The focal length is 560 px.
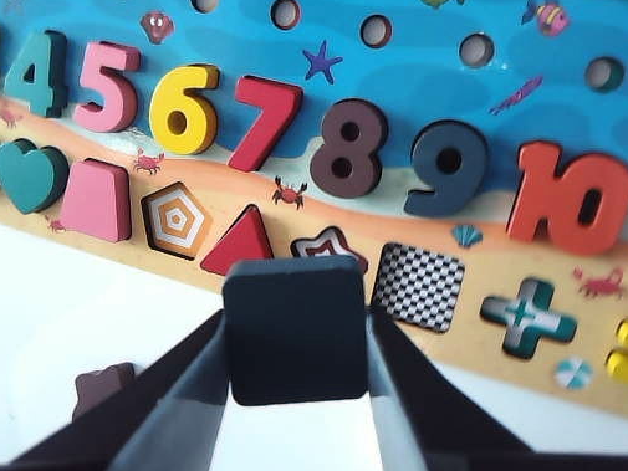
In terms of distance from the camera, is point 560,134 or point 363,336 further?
point 560,134

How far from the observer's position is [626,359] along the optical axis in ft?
0.735

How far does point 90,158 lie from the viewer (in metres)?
0.286

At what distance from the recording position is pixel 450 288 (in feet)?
0.803

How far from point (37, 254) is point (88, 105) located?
0.271ft

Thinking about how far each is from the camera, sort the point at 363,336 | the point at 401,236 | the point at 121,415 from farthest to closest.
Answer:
the point at 401,236, the point at 363,336, the point at 121,415

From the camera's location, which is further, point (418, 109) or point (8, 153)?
point (8, 153)

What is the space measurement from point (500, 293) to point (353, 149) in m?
0.087

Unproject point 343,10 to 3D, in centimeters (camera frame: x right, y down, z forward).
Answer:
(1.2, -9.3, 23.1)

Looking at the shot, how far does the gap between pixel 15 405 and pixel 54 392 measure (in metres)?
0.029

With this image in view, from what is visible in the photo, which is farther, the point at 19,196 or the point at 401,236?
the point at 19,196

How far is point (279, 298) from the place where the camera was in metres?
0.117

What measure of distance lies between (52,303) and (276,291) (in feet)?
0.746

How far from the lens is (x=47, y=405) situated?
31.2 cm

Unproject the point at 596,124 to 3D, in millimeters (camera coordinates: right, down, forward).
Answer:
(108, -42, 213)

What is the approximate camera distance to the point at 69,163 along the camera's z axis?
0.291 metres

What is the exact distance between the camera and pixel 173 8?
0.255m

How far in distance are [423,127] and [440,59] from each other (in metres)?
0.028

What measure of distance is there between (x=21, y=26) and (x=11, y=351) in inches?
6.66

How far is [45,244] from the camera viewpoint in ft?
0.974

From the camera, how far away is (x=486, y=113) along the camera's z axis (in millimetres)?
223

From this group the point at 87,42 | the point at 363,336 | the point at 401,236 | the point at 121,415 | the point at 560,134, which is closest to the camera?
the point at 121,415

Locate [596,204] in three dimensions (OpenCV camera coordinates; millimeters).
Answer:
(109, -12, 216)
